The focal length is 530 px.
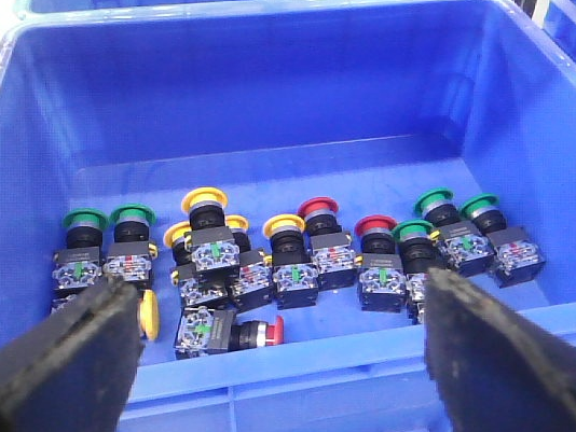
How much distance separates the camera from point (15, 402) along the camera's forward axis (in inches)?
2.64

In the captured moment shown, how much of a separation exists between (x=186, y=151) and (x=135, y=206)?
103 mm

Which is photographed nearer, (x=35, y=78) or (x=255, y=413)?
(x=255, y=413)

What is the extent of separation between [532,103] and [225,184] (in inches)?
11.03

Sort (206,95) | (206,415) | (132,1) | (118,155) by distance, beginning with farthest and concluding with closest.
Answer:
(132,1)
(118,155)
(206,95)
(206,415)

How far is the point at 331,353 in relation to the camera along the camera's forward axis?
24.3 cm

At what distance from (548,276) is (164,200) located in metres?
0.341

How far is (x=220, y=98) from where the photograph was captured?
492 mm

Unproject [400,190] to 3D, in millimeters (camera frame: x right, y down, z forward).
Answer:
(111, -26, 524)

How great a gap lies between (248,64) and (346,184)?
0.501 feet

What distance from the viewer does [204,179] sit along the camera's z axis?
0.524 metres

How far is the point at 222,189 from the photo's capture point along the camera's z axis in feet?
1.698

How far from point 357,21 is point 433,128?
17.0 centimetres

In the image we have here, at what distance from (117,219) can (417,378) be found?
28.7 centimetres

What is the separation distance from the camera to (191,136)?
521 millimetres

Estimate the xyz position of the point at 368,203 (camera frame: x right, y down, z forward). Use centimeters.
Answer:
(7.7, -1.3, 51.2)

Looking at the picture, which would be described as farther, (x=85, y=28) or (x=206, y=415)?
(x=85, y=28)

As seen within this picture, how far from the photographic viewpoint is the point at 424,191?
523mm

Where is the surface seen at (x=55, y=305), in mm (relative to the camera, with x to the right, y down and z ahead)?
(-174, 67, 399)

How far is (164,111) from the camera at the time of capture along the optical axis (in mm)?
492

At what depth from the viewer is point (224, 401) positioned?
255 millimetres

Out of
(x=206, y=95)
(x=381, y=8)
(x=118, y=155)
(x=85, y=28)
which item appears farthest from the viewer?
(x=118, y=155)

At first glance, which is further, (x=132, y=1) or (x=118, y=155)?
(x=132, y=1)
